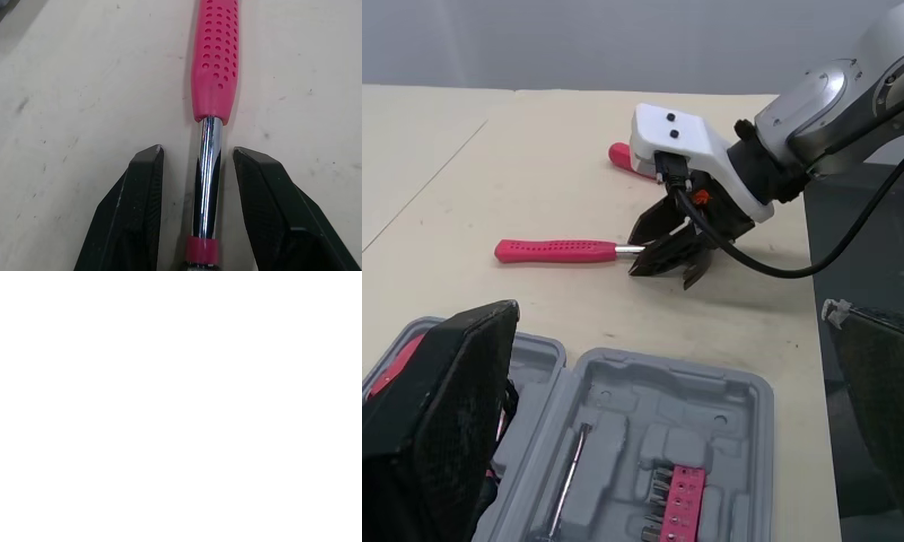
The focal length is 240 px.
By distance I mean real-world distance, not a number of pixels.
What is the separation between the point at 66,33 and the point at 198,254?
4.61 inches

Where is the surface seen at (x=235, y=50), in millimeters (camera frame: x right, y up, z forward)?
(24, 38, 108)

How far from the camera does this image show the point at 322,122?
111 mm

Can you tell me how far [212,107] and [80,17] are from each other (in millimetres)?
84

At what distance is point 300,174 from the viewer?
0.334 ft

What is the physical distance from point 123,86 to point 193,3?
0.06 m

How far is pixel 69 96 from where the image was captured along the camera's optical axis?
4.22 inches

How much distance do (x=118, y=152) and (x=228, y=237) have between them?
0.181 ft

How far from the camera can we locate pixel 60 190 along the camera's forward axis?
0.09 metres

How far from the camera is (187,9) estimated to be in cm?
12.9

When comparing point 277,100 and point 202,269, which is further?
point 277,100

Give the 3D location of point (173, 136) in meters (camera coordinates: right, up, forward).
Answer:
(-0.003, -0.001, 0.104)

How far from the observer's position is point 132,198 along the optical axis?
0.212 feet

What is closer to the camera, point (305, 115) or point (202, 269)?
point (202, 269)

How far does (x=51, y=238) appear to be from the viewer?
8.8 cm

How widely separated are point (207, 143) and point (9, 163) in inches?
3.18

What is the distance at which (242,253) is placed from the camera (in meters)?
0.09

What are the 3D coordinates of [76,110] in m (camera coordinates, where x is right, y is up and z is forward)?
(-0.047, 0.011, 0.105)

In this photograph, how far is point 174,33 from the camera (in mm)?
123

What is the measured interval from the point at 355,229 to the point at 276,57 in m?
0.09
